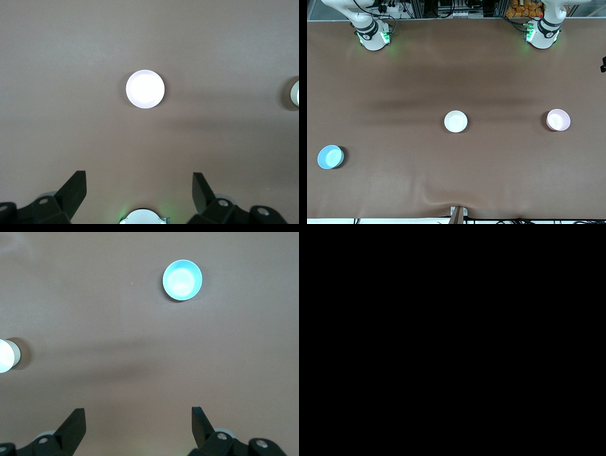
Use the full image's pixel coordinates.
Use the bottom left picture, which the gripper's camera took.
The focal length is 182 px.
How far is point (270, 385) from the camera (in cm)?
62.9
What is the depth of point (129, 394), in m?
0.65
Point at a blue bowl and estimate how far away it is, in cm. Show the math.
Location: (182, 280)
Edge pixels: (168, 294), (196, 265)
Size in pixels = sqrt((196 - 168)^2 + (294 - 265)^2) = 40 px
Real size ≈ 12.5 cm
Depth = focal length * real size / size in pixels = 182 * 12.5 / 40 = 56.9 cm
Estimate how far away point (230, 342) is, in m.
0.61
